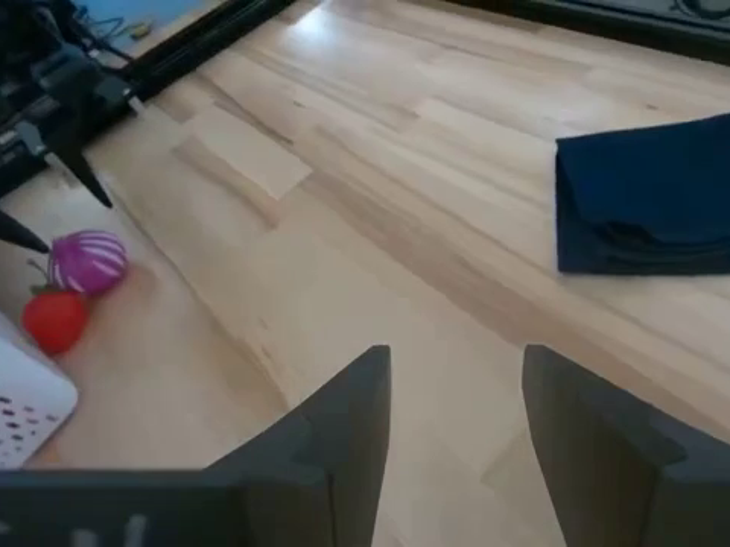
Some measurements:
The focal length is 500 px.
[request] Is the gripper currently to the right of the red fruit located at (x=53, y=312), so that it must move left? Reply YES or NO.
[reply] YES
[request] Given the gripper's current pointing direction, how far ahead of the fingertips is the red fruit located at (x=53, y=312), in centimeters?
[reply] ~22.5 cm
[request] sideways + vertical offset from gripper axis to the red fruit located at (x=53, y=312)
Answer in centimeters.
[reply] left 27.3 cm / down 9.3 cm
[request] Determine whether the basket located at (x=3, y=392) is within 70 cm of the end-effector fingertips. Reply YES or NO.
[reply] YES
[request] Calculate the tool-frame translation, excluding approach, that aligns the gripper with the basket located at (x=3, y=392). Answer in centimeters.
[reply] left 24.7 cm / down 10.5 cm
